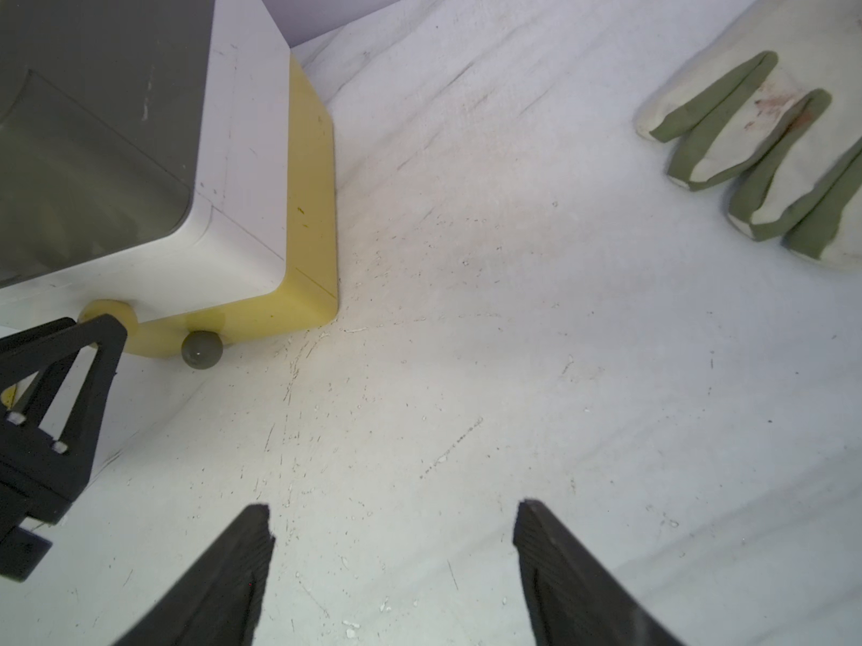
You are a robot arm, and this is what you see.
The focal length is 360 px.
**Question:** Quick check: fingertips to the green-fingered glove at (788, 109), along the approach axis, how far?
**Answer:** 19 cm

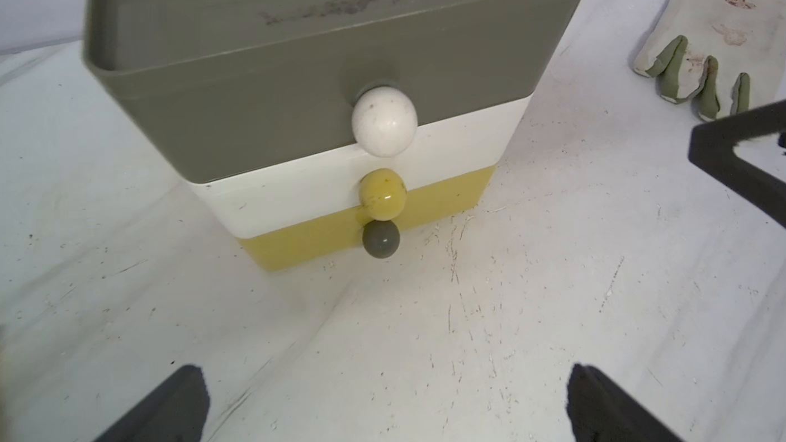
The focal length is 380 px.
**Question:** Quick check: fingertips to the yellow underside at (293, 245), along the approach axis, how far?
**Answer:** 16 cm

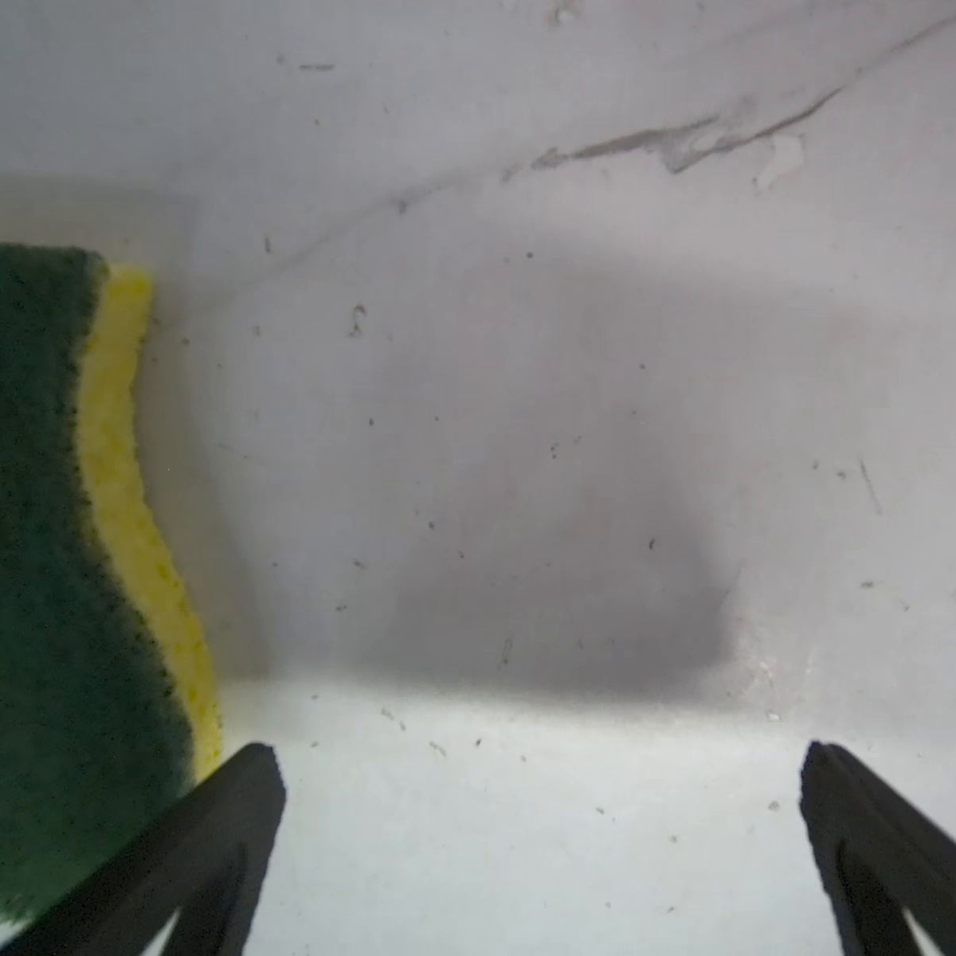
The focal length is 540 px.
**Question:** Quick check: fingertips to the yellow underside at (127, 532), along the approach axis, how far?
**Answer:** 2 cm

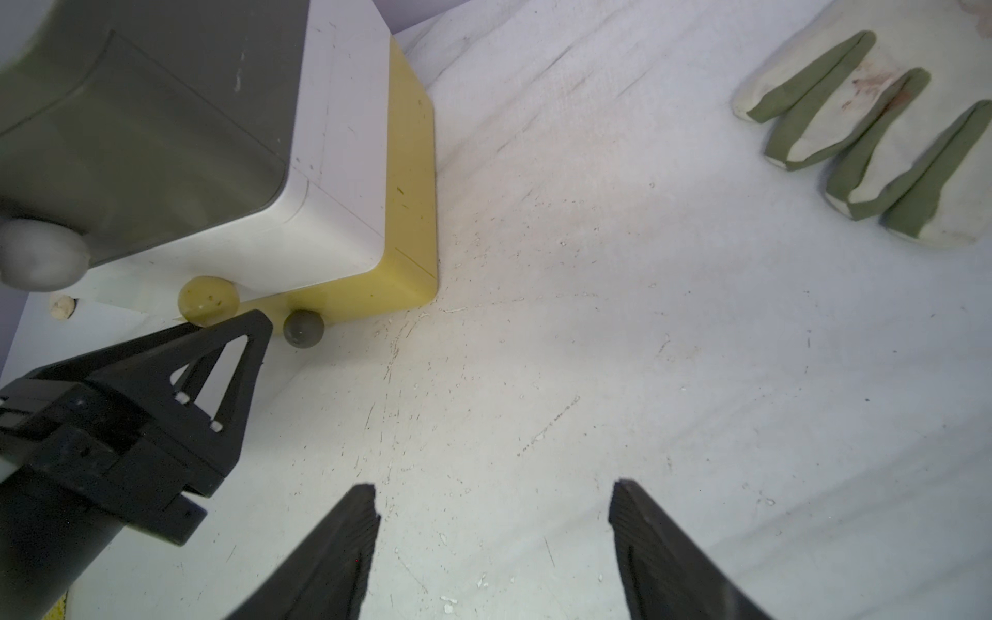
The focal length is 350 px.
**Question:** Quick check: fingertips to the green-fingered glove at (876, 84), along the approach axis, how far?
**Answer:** 18 cm

